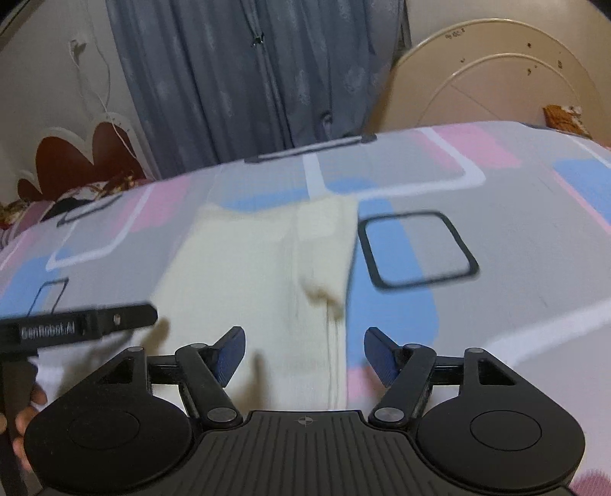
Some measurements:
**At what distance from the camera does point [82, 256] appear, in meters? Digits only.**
0.401

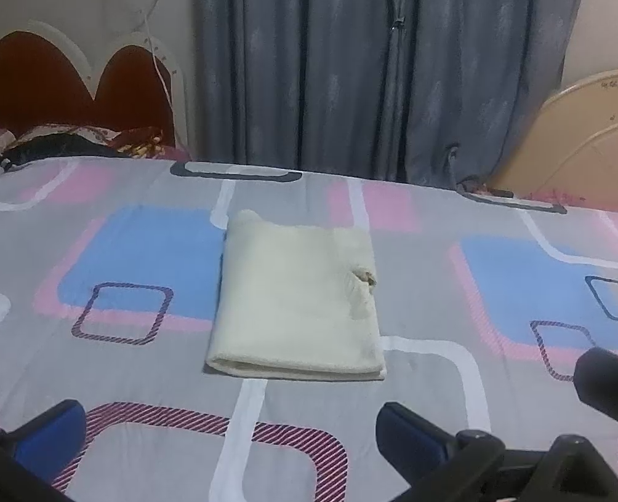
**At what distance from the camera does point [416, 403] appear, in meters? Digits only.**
0.443

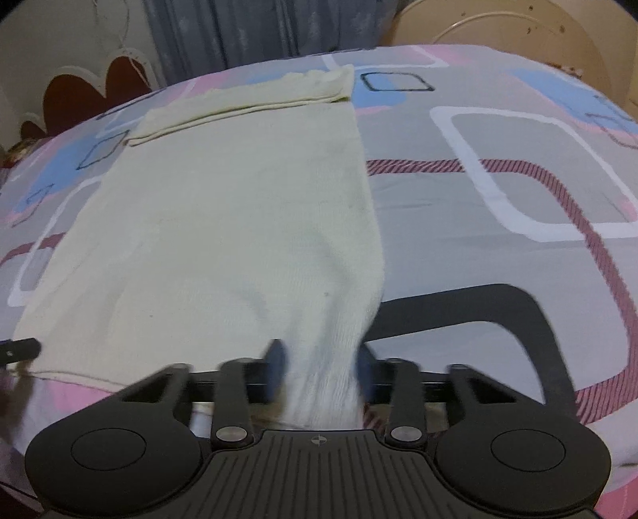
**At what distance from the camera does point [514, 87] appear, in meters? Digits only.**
0.372

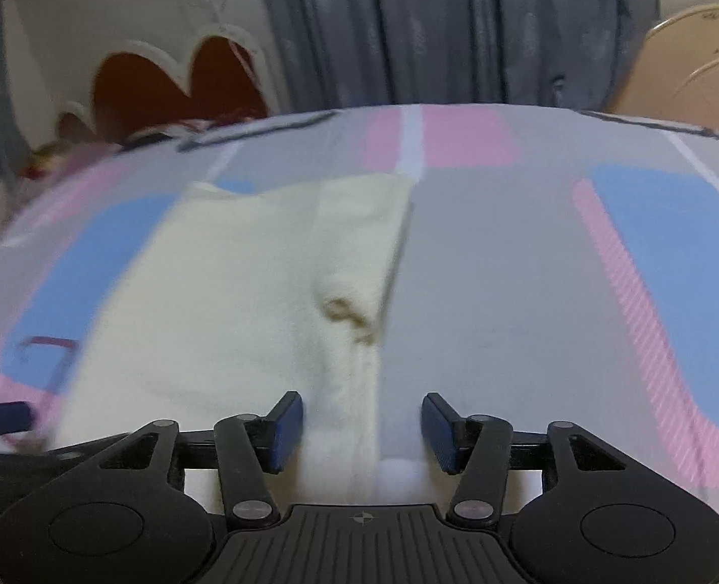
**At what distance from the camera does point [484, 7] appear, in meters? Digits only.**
0.877

